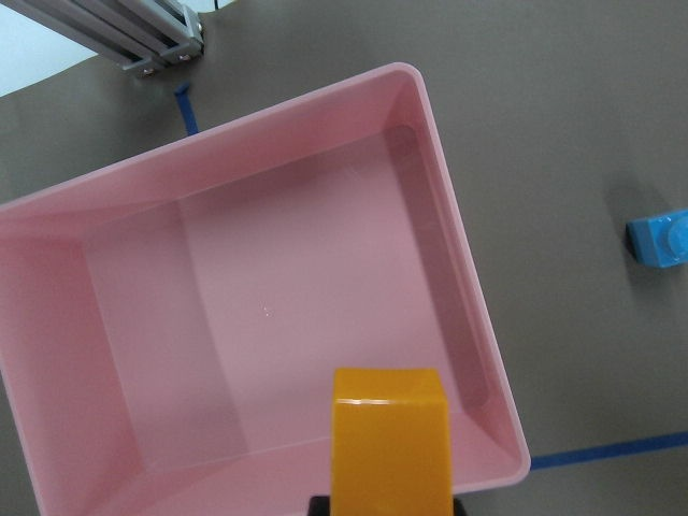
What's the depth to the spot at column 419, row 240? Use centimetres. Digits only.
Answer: 37.7
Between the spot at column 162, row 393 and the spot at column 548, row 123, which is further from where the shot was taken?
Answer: spot at column 162, row 393
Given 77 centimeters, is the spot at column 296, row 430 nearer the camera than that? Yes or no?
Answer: yes
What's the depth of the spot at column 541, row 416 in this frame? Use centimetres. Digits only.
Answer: 36.7
